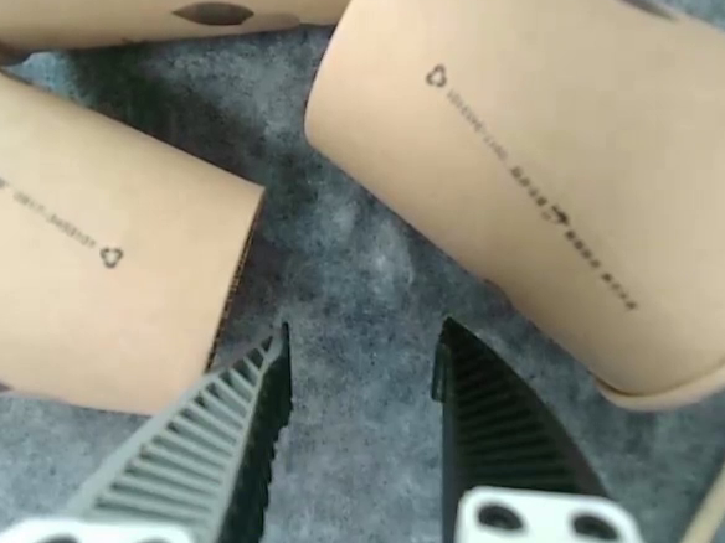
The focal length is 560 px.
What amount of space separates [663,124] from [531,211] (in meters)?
0.023

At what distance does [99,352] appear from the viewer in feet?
0.309

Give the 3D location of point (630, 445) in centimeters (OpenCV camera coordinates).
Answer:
(7.3, 4.7, 15.4)

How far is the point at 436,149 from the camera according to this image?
9.7 centimetres

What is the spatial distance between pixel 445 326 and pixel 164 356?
65mm

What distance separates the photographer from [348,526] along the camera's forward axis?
15.1 cm

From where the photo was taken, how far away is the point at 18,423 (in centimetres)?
14.9

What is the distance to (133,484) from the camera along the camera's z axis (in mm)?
80

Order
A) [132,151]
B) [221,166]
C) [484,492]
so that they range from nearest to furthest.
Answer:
[484,492]
[132,151]
[221,166]

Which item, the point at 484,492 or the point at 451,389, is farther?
the point at 451,389

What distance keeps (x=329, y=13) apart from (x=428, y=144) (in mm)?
42

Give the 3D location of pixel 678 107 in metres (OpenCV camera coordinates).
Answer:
(0.048, -0.025, 0.087)

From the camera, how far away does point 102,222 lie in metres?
0.092

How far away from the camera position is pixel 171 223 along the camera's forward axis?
0.096 meters

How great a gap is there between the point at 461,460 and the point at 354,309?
2.67 inches

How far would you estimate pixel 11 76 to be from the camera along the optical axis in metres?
0.098

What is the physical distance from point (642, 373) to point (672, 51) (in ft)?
0.174

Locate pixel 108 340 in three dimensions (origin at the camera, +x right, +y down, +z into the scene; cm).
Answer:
(-4.2, 1.2, 9.4)

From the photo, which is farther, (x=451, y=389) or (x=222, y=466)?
(x=451, y=389)

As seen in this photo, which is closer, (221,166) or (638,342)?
(638,342)

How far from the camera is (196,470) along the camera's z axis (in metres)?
0.083

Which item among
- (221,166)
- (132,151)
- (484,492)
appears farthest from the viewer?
(221,166)
